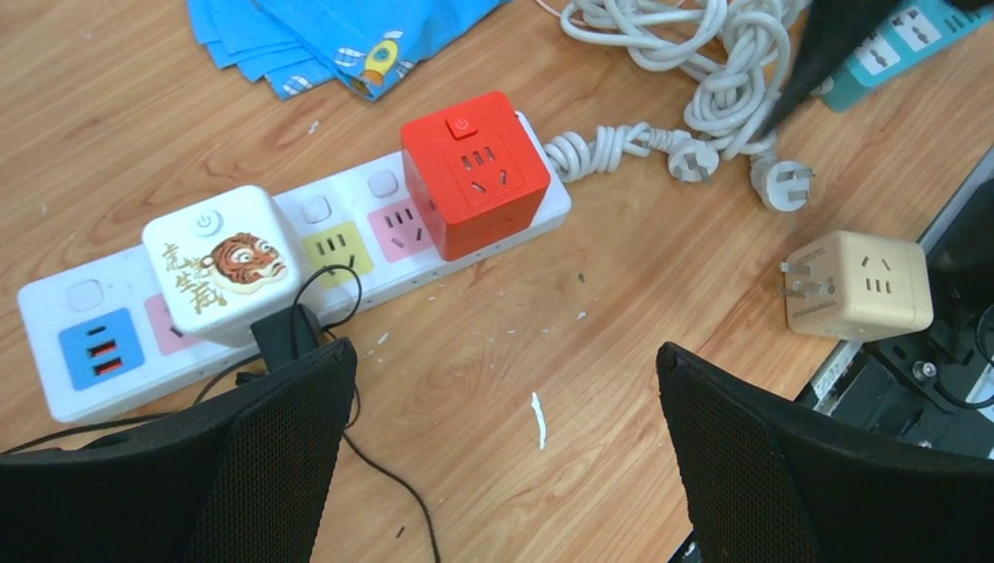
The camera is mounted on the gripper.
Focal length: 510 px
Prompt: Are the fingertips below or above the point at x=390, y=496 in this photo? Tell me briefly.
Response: In the photo, the fingertips are above the point at x=390, y=496.

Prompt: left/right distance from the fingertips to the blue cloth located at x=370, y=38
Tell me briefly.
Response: Should be 97 mm to the left.

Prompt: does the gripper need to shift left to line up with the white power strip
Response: Yes

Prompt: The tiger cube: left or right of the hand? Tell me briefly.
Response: Hmm, left.

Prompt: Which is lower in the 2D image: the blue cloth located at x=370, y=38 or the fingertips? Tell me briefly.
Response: The fingertips are lower in the 2D image.

